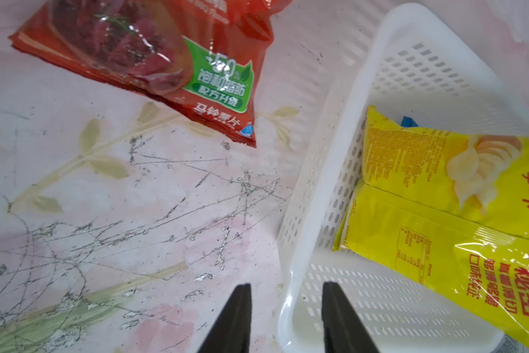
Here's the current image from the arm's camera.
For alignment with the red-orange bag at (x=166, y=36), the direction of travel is left.
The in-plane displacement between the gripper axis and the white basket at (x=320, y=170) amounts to 2.3 centimeters right and 0.1 centimeters up.
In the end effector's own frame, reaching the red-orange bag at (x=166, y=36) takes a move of 7.6 centimeters left, 8.0 centimeters up and 10.9 centimeters forward.
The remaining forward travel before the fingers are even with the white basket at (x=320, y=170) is 9.0 centimeters.
